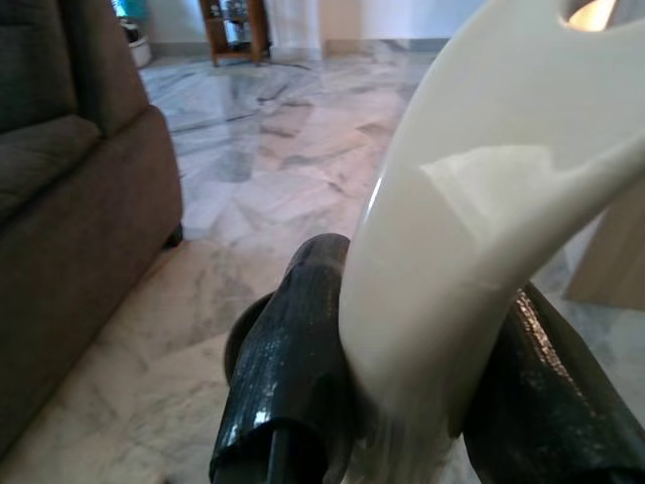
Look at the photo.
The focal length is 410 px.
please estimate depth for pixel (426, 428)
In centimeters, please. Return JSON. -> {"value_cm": 6.1}
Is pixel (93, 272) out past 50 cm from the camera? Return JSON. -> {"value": true}
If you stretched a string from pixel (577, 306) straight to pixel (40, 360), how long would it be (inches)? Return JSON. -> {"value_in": 48.1}
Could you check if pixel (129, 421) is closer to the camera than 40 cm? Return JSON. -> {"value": false}
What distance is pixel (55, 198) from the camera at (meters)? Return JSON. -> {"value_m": 0.834}
